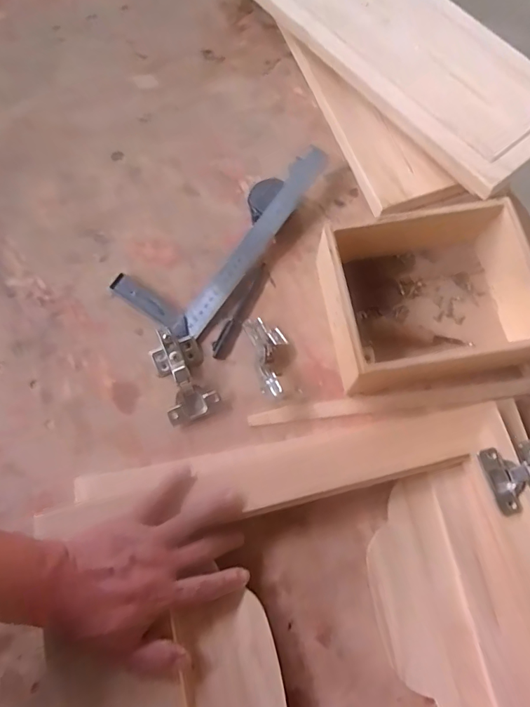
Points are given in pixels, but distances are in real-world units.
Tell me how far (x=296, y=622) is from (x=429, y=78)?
0.64 meters

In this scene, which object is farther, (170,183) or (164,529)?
(170,183)

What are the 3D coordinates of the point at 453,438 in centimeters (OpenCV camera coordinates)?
(19.3, 8.7, 46.4)

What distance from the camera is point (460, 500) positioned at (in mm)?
455

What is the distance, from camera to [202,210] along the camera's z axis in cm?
60.5

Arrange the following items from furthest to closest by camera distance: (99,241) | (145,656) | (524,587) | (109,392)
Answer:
1. (99,241)
2. (109,392)
3. (524,587)
4. (145,656)

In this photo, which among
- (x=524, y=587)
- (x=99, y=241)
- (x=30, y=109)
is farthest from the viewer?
(x=30, y=109)

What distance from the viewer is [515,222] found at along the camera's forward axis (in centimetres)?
51.4

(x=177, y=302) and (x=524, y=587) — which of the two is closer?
(x=524, y=587)

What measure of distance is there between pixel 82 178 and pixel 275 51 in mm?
346

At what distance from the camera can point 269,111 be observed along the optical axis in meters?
0.66

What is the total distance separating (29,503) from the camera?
1.636 ft

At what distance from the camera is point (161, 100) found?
0.66 meters

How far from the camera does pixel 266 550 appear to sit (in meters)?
0.46

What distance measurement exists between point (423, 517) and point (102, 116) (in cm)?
67.5

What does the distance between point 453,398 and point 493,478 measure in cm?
9.9

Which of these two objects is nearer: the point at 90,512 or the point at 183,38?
the point at 90,512

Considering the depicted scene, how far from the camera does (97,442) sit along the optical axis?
0.51m

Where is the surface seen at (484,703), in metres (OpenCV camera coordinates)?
(0.201, 0.319, 0.415)

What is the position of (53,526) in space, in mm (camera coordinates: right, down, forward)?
(-198, 163, 430)

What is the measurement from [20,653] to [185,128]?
25.41 inches

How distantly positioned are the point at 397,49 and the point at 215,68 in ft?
0.87

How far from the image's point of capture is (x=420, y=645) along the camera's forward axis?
437 mm
